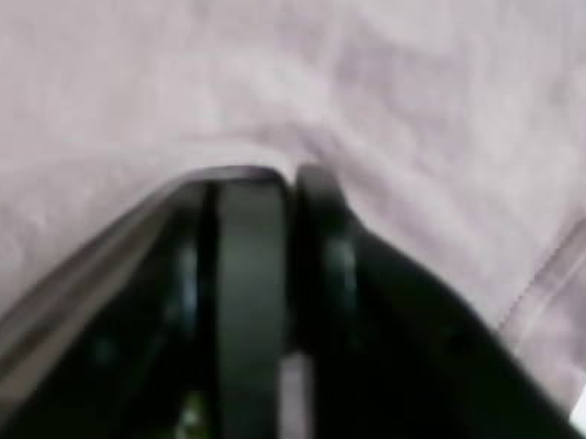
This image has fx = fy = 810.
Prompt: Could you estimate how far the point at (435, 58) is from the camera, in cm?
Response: 24.1 cm

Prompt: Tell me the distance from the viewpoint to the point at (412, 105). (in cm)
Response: 23.7 cm

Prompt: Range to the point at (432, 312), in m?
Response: 0.088 m

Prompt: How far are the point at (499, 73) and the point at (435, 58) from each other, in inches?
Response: 0.8 in

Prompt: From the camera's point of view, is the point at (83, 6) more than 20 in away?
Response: nope

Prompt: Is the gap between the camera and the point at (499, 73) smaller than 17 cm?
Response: nope

